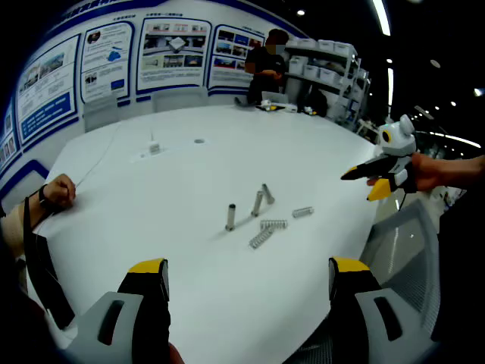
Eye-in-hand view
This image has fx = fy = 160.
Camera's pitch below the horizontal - 37°
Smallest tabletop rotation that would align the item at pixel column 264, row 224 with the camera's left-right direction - 4°
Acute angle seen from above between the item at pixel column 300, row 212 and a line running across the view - 20°
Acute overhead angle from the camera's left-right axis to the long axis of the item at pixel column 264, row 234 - 45°
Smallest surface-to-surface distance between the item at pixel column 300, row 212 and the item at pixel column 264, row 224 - 2.8 cm
